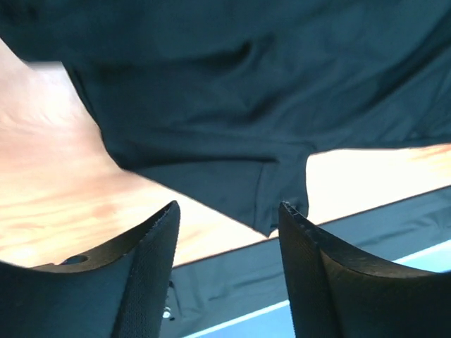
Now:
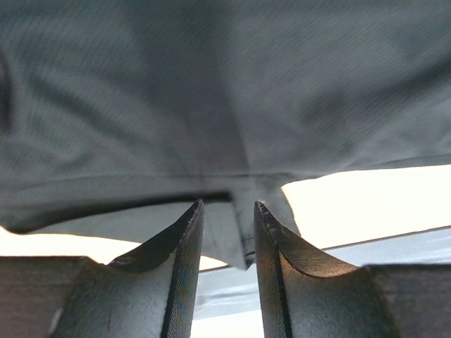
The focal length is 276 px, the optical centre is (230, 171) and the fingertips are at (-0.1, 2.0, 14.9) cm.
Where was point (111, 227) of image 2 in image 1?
[191, 180]
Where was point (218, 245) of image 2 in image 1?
[257, 208]
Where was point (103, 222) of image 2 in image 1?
[189, 173]
